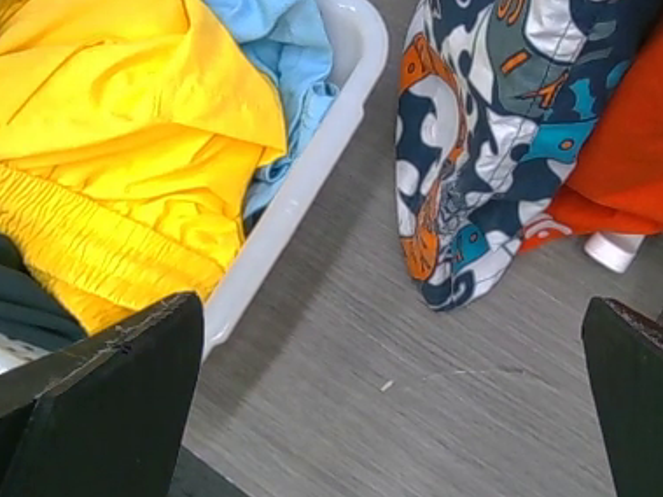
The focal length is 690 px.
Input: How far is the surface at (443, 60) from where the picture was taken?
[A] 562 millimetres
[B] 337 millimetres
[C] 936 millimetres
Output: [B] 337 millimetres
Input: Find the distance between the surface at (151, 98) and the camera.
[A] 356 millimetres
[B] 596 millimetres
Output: [A] 356 millimetres
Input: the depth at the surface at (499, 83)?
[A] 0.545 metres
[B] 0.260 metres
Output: [B] 0.260 metres
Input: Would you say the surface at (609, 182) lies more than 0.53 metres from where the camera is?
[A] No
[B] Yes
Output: [A] No
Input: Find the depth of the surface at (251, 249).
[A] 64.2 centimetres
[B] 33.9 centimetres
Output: [B] 33.9 centimetres
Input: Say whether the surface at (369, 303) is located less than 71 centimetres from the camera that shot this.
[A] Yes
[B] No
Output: [A] Yes
